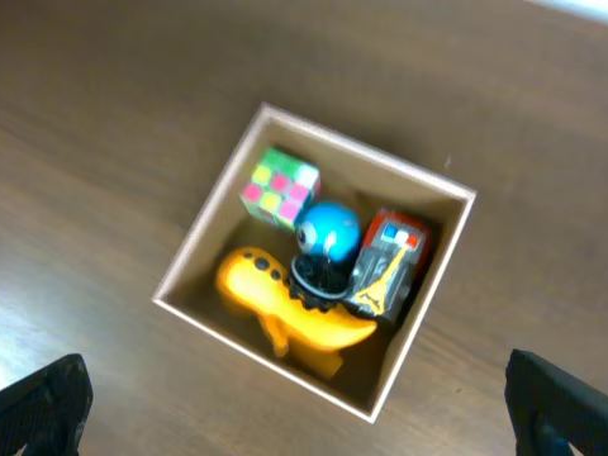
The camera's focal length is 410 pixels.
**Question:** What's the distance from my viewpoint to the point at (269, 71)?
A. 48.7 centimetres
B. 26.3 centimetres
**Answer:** A

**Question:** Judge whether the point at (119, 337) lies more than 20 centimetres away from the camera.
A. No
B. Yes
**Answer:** B

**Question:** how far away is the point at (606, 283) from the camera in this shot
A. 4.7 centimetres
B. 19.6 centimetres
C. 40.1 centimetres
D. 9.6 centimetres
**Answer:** C

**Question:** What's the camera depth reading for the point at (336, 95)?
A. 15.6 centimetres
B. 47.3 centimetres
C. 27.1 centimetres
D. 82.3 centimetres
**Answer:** B

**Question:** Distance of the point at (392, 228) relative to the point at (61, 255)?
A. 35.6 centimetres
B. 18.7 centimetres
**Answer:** A

